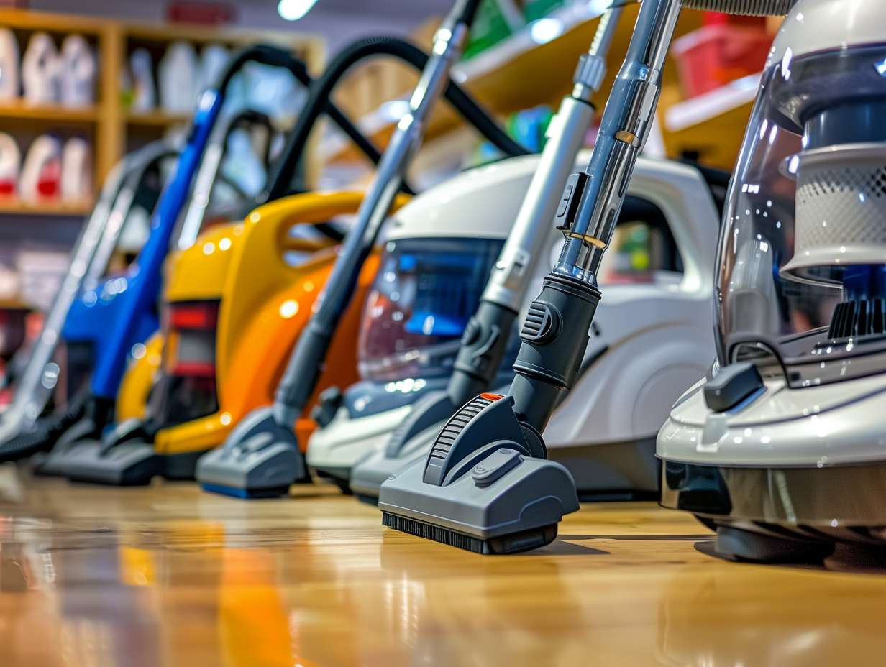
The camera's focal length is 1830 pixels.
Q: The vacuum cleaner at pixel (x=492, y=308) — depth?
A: 237.3 cm
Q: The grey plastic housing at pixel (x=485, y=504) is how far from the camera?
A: 196.8 cm
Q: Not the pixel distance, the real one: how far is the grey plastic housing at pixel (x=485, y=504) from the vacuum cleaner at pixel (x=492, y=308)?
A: 46.0 cm
